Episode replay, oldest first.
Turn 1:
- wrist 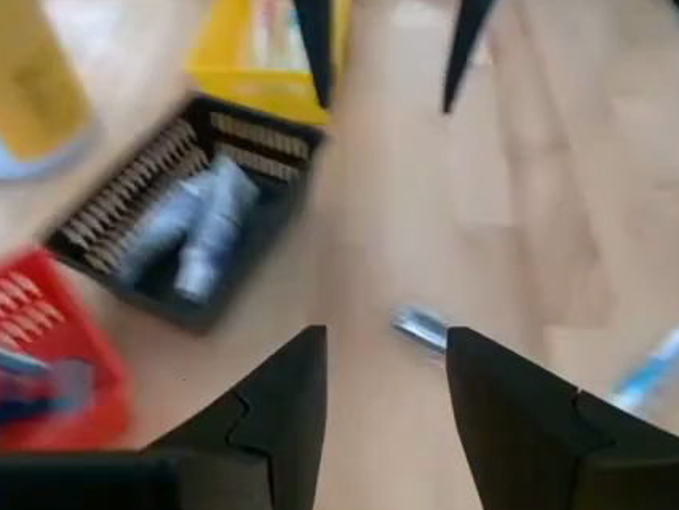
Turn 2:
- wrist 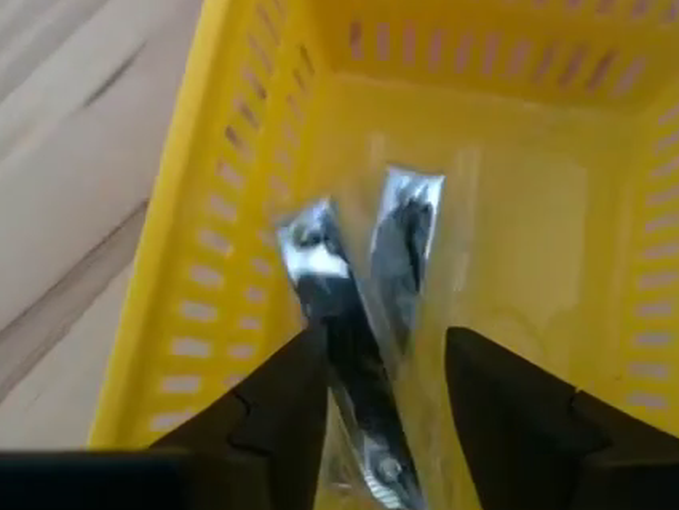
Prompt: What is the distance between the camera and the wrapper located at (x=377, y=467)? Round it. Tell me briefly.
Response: Maybe 11 cm.

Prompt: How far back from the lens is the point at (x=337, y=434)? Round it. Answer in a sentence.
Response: It's roughly 12 cm from the lens.

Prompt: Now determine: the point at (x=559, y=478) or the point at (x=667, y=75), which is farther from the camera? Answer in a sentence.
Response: The point at (x=667, y=75) is farther.

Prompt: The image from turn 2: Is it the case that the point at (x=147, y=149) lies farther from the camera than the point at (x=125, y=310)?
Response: Yes

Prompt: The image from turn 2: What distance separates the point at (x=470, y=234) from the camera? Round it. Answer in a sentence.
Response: I'd say 14 cm.

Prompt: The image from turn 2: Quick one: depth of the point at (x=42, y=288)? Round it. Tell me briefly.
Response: Roughly 14 cm from the viewpoint.

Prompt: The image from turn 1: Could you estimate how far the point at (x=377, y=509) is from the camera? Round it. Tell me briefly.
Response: Close to 25 cm.

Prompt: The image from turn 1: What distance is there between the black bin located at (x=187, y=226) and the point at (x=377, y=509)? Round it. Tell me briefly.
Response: Just about 20 cm.

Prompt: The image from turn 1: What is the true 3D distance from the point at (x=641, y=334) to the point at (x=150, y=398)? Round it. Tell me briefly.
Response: About 29 cm, straight-line.

